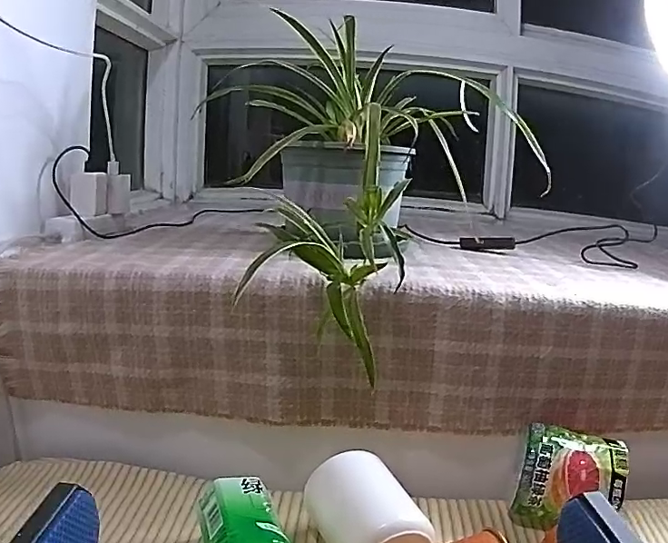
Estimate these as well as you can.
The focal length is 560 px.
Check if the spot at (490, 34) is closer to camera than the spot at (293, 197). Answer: no
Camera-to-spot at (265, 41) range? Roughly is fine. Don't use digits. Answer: one hundred thirteen centimetres
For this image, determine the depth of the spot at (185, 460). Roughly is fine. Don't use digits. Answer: fifty centimetres
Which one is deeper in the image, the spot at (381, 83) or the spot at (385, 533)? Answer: the spot at (381, 83)
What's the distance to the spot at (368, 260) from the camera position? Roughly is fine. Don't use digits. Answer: forty-two centimetres
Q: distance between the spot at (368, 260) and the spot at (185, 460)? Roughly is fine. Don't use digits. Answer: twenty-six centimetres
